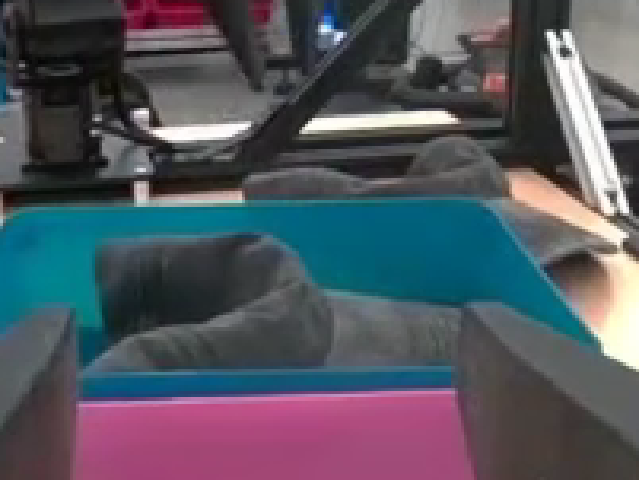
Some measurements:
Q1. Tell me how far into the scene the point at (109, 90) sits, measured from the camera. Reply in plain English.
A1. The point at (109, 90) is at a depth of 79.8 cm.

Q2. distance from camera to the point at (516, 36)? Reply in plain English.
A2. The point at (516, 36) appears at a camera distance of 84.5 cm.

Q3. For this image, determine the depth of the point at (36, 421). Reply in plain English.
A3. Seen from the camera, the point at (36, 421) lies at a depth of 8.5 cm.

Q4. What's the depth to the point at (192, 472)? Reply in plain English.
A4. The depth of the point at (192, 472) is 36.5 cm.

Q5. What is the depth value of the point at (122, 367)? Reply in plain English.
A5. Judging by eye, the point at (122, 367) is 38.9 cm from the camera.

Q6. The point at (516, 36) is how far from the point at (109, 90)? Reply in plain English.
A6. Measured point to point, the point at (109, 90) and the point at (516, 36) are 32.8 cm apart.

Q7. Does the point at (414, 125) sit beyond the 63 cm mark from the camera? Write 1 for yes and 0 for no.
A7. 1

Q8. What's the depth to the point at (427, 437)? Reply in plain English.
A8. Measured from the camera, the point at (427, 437) is 37.2 cm away.

